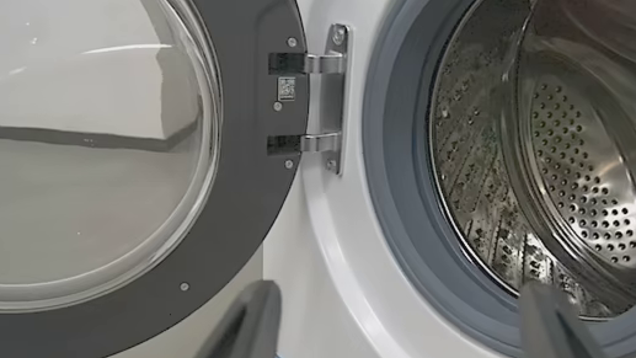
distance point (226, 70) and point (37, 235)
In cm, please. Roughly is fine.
~19 centimetres

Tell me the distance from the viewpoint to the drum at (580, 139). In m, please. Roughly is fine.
~0.74 metres

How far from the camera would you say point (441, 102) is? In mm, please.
~602 millimetres

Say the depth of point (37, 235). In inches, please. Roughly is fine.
~18 inches

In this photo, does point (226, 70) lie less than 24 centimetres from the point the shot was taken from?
Nope

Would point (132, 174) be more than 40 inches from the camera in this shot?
Nope

